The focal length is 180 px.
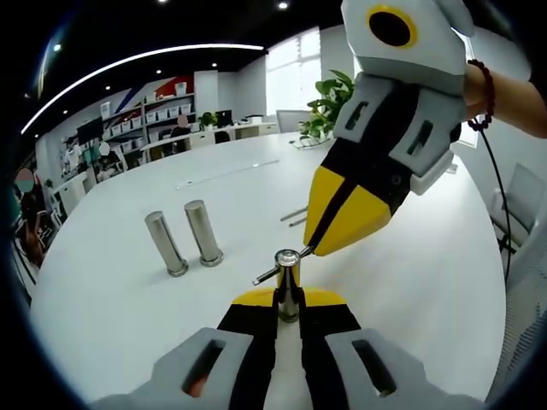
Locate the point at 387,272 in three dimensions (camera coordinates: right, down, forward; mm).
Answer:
(101, 63, 149)

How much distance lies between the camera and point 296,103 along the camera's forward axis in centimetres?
329.1

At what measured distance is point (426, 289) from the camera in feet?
0.391

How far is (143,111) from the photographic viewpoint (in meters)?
3.169

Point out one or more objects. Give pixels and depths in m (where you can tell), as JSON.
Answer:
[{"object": "cotter pin", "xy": [266, 275]}, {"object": "metal pin", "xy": [288, 277], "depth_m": 0.093}]

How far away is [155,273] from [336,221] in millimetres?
186

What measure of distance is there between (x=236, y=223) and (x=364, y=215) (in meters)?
0.184

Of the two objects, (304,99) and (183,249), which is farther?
(304,99)

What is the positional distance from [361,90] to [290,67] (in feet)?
13.610

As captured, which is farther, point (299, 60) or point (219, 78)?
point (219, 78)

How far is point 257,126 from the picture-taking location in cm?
315.8

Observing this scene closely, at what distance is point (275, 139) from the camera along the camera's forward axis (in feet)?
3.059

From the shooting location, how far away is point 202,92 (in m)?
4.134

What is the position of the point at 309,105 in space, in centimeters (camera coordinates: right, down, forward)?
(11.4, -46.0, 71.5)

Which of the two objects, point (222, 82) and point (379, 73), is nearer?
point (379, 73)

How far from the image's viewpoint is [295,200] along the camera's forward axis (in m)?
0.286

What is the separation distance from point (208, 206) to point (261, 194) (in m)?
0.093

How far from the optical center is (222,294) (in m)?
0.137
